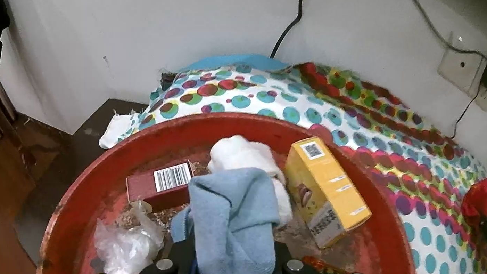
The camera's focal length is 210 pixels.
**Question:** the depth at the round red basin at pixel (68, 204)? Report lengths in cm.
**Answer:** 15.7 cm

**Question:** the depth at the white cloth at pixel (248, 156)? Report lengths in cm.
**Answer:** 17.5 cm

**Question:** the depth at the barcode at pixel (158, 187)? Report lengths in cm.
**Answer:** 17.7 cm

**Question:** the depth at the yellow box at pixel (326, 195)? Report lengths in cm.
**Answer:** 14.6 cm

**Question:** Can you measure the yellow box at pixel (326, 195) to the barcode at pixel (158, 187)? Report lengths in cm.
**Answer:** 13.8 cm

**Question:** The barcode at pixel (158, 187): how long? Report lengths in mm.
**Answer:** 35 mm

